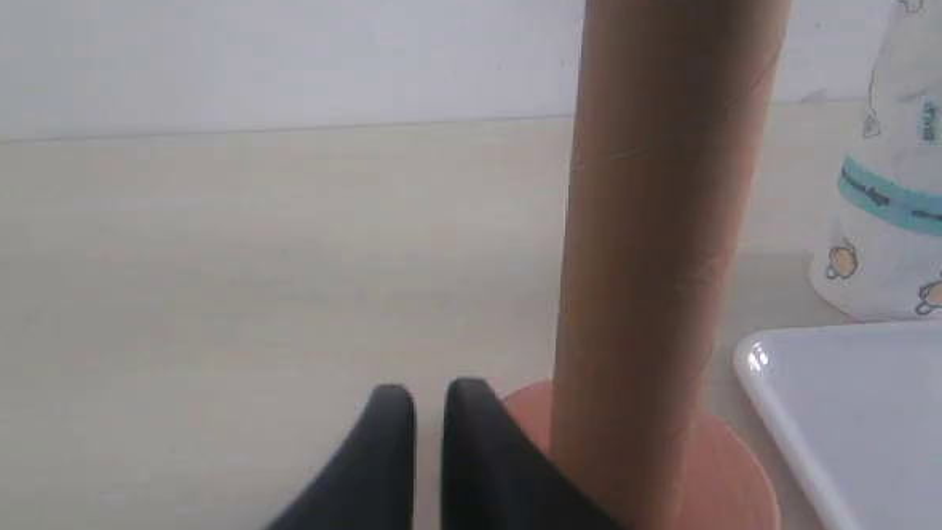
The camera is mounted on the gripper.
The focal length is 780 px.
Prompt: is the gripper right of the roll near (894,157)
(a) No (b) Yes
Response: (a) No

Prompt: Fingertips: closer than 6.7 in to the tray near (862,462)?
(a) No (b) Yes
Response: (a) No

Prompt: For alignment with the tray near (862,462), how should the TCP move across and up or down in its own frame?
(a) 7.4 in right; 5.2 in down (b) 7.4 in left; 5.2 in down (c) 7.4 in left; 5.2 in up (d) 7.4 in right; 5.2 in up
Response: (a) 7.4 in right; 5.2 in down

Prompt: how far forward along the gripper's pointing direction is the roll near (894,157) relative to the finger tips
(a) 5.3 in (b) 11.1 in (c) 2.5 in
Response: (b) 11.1 in

